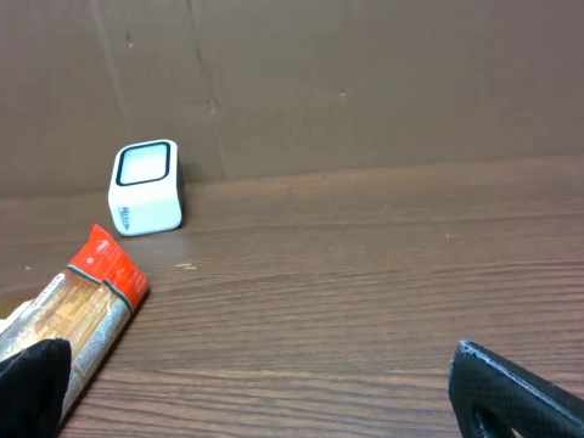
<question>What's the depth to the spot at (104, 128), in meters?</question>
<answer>0.613 m</answer>
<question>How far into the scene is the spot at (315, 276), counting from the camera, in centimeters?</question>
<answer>39.8 cm</answer>
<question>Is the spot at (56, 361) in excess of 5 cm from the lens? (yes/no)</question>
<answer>Yes</answer>
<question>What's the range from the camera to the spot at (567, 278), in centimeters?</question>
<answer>36.6 cm</answer>
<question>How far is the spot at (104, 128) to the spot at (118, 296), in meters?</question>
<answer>0.371 m</answer>
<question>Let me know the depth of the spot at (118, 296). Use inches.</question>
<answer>13.8 in</answer>
